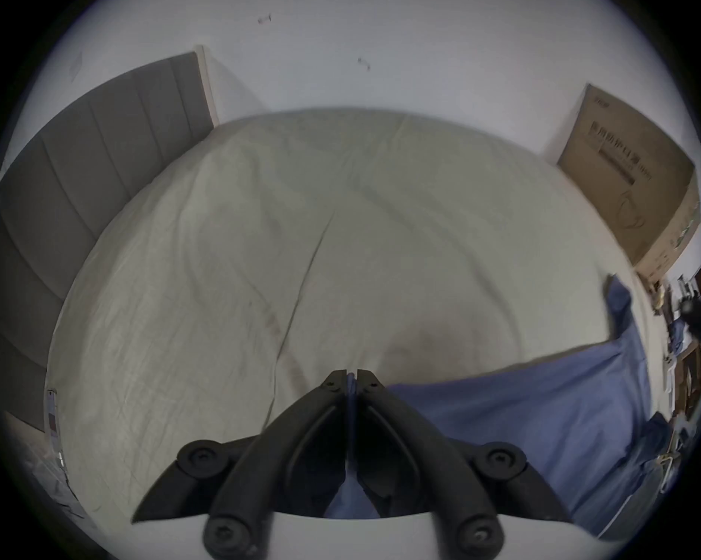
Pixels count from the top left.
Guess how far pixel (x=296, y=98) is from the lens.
22.0 inches
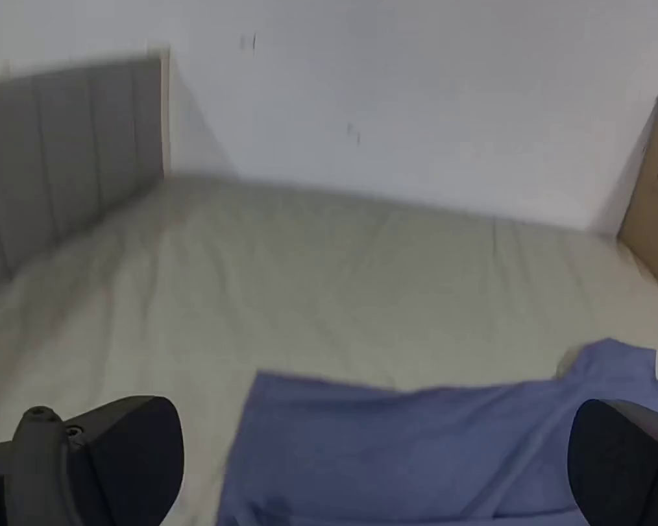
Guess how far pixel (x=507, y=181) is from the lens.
38.2 inches
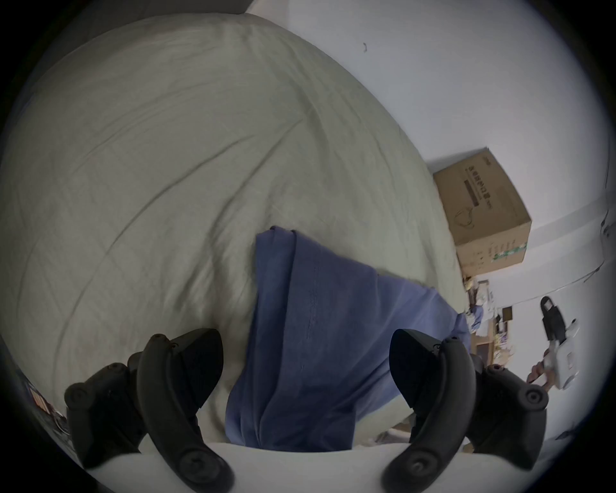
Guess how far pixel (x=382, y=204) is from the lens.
10.1 inches
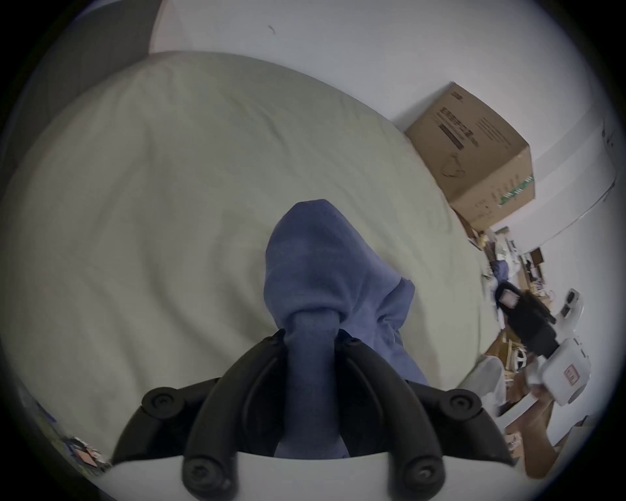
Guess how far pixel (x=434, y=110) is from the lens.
27.4 inches
